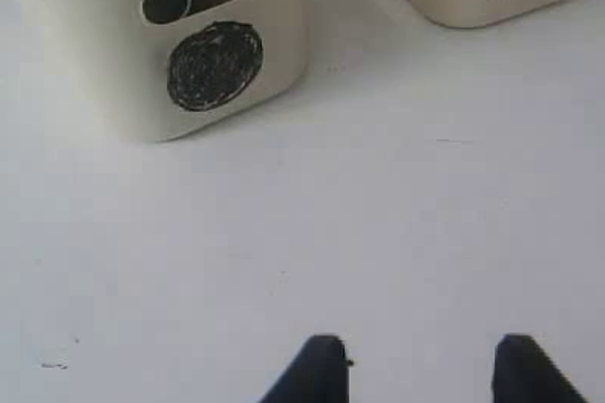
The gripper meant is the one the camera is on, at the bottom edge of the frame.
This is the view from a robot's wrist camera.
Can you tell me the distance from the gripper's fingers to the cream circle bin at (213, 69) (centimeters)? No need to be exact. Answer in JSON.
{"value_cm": 40}
